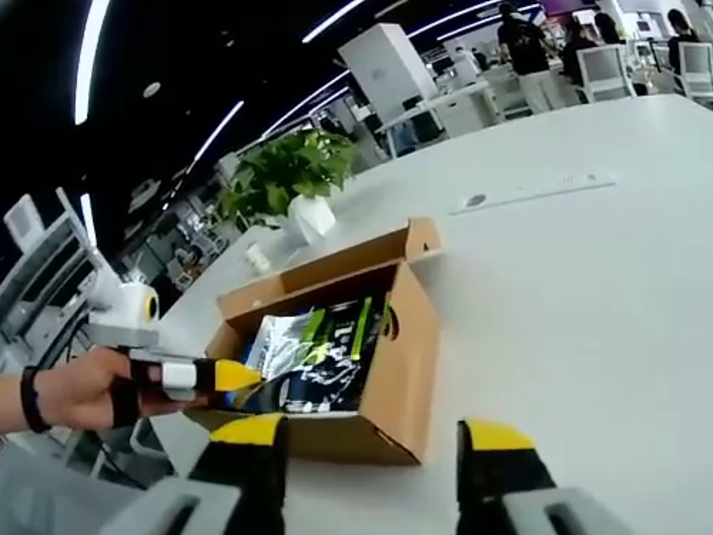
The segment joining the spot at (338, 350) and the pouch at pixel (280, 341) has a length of 8 cm.
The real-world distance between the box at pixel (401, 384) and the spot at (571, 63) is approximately 281 cm.
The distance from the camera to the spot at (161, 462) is 78 cm.
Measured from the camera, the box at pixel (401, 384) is 20 cm away.
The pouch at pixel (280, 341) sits 30 cm from the camera.
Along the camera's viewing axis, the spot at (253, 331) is 41 cm out.
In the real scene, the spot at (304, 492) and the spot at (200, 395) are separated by 13 cm, point to point.
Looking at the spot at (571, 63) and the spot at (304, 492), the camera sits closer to the spot at (304, 492).
